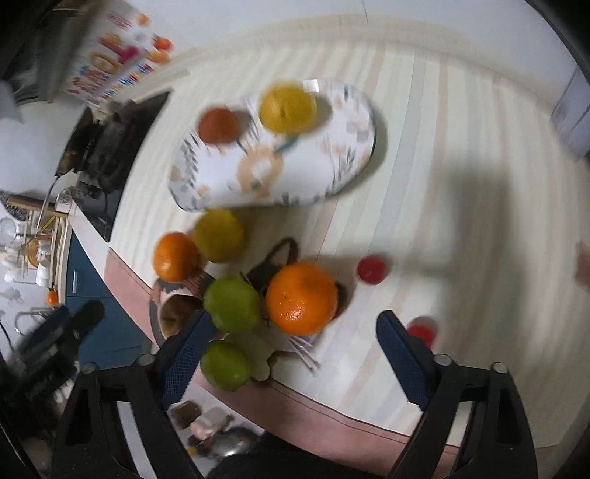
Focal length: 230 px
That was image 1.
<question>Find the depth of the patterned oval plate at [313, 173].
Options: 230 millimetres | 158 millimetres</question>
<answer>230 millimetres</answer>
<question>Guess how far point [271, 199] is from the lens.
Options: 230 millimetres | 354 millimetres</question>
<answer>230 millimetres</answer>
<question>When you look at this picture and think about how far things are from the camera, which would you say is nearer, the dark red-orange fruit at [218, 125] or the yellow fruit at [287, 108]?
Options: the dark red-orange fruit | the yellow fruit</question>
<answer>the yellow fruit</answer>
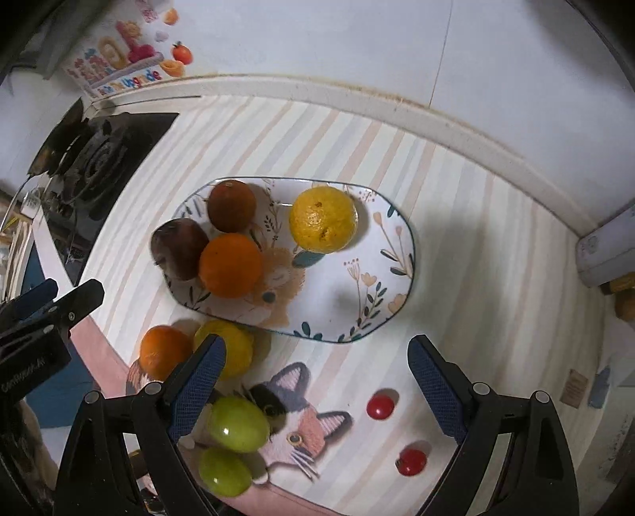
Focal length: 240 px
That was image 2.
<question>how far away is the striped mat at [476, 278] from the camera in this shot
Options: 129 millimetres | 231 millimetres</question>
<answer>231 millimetres</answer>
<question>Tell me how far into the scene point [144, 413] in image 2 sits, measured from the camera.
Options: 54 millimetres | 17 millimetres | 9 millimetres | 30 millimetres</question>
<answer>54 millimetres</answer>
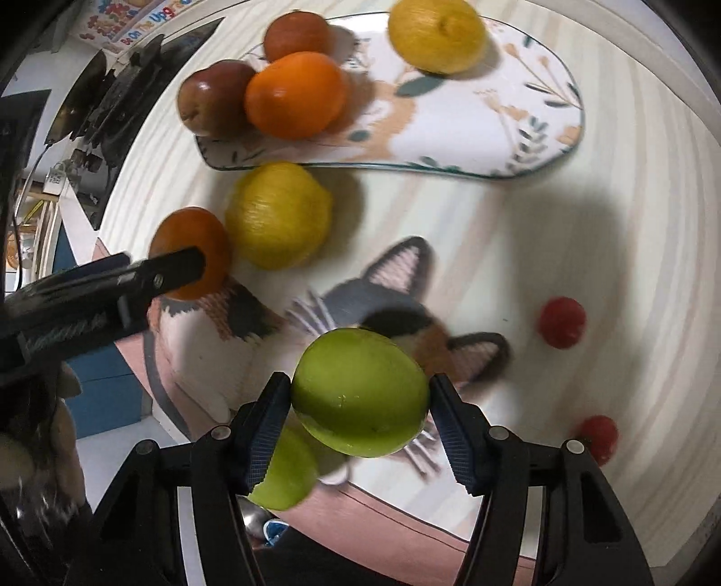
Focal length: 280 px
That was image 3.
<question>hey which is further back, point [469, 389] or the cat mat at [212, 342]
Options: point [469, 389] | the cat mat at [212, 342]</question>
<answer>the cat mat at [212, 342]</answer>
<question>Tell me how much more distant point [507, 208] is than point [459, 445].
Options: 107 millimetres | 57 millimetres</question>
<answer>57 millimetres</answer>
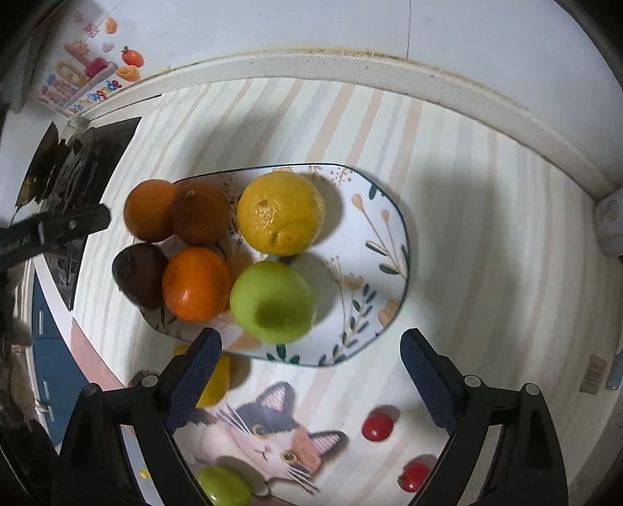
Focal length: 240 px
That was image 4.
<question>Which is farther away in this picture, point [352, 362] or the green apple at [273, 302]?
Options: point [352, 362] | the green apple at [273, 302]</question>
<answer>point [352, 362]</answer>
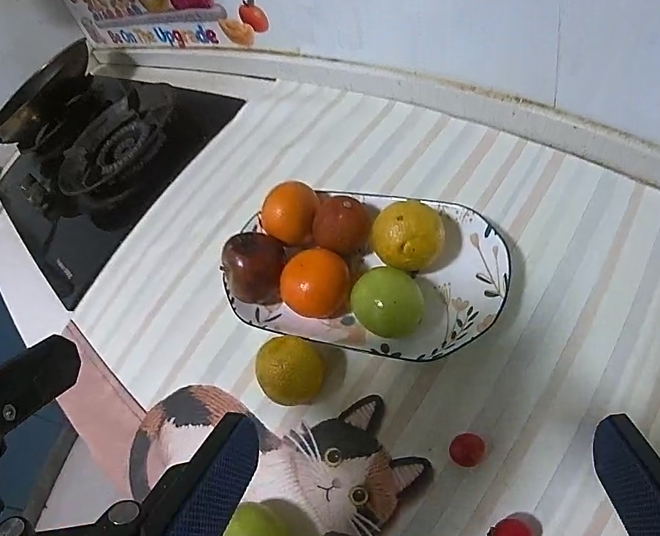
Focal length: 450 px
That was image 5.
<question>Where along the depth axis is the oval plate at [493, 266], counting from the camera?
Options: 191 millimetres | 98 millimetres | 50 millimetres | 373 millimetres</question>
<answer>373 millimetres</answer>
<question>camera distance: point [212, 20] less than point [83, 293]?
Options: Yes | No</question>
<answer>No</answer>
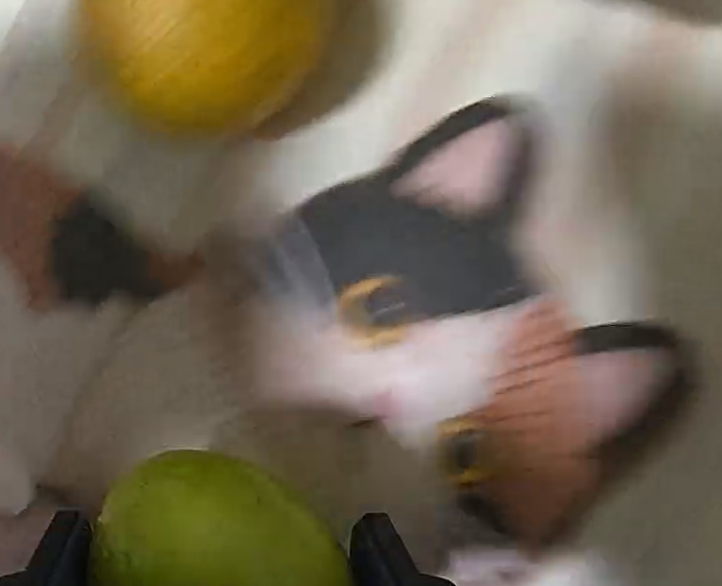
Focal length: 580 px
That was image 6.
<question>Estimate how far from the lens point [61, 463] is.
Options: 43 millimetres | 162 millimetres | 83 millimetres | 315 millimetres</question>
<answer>162 millimetres</answer>
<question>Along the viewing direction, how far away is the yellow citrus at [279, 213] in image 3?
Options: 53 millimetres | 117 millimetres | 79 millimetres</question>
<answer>117 millimetres</answer>
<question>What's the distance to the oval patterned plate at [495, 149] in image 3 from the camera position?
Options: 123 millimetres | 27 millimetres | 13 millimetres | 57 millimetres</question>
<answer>123 millimetres</answer>
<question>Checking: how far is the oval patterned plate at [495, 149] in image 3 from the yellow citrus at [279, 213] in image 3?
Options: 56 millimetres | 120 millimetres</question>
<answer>120 millimetres</answer>
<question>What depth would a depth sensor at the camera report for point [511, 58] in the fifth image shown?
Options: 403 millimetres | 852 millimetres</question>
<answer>403 millimetres</answer>
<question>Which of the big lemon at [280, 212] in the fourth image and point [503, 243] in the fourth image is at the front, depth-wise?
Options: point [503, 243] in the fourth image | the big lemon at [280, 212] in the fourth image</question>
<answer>the big lemon at [280, 212] in the fourth image</answer>
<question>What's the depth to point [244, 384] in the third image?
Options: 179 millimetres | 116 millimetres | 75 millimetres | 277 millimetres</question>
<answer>179 millimetres</answer>
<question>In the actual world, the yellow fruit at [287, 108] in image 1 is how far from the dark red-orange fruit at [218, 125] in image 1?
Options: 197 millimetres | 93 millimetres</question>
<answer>93 millimetres</answer>
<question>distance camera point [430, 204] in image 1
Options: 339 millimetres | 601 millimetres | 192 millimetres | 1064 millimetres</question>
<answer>192 millimetres</answer>
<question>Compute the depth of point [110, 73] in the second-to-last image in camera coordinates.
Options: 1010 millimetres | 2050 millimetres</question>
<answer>1010 millimetres</answer>
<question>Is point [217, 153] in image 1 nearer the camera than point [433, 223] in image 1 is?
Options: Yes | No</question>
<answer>No</answer>
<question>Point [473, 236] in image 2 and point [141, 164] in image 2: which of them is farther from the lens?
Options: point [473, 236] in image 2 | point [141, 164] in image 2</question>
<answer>point [141, 164] in image 2</answer>
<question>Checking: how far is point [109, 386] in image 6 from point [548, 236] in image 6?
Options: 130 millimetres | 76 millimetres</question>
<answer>130 millimetres</answer>
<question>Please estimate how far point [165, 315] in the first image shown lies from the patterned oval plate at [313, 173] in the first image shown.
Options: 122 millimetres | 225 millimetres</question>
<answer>225 millimetres</answer>
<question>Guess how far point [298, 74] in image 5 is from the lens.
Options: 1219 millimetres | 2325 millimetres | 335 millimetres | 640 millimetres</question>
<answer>640 millimetres</answer>
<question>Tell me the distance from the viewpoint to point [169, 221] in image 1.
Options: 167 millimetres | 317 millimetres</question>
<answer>317 millimetres</answer>
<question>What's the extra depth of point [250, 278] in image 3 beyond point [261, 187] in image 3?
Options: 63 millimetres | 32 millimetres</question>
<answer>63 millimetres</answer>
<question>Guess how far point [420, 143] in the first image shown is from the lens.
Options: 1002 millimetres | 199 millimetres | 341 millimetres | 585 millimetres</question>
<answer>199 millimetres</answer>
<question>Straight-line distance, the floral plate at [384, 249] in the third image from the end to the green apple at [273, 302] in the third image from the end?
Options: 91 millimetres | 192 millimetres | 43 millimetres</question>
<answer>91 millimetres</answer>
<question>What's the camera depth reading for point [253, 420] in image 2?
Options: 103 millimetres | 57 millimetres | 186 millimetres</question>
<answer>186 millimetres</answer>
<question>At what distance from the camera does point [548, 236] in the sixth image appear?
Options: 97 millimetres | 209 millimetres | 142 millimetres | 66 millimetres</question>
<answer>142 millimetres</answer>
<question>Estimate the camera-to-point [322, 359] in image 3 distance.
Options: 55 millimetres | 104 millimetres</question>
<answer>104 millimetres</answer>
